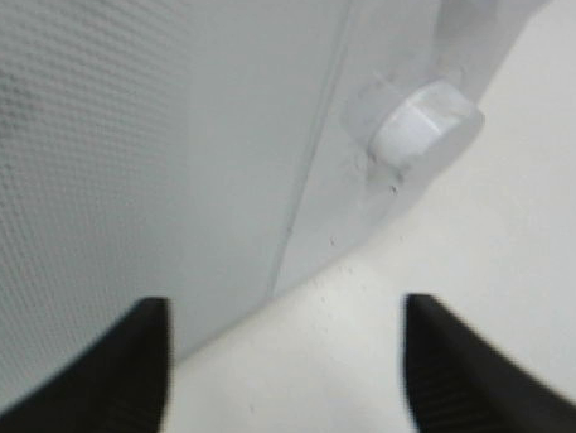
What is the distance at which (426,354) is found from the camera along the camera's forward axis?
0.346 feet

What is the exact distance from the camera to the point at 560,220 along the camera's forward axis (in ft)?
1.146

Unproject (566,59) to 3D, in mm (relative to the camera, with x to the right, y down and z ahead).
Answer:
(193, -108, 429)

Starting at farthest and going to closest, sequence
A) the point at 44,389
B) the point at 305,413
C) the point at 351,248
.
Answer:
the point at 351,248 → the point at 305,413 → the point at 44,389

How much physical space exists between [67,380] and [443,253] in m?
0.264

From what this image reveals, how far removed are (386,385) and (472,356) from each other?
0.195 metres

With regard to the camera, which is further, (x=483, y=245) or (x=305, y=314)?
(x=483, y=245)

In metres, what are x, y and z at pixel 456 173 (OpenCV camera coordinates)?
(0.097, -0.025, 0.358)

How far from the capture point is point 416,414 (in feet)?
0.373

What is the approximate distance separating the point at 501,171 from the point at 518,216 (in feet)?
0.103

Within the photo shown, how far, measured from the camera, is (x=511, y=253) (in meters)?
0.334

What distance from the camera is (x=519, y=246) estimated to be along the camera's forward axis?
337 mm

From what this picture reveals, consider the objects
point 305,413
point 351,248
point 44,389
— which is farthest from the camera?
point 351,248

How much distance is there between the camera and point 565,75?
0.420 meters

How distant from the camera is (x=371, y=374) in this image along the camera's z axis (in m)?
0.283

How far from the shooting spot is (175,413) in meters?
0.261

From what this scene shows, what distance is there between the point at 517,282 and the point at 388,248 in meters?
0.067

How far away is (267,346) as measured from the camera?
0.283m

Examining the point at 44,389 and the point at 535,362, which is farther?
the point at 535,362

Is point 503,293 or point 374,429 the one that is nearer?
point 374,429

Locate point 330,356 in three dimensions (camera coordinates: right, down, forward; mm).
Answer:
(19, 63, 285)

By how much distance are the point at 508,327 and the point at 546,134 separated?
0.141m

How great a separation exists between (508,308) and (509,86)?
0.535 ft
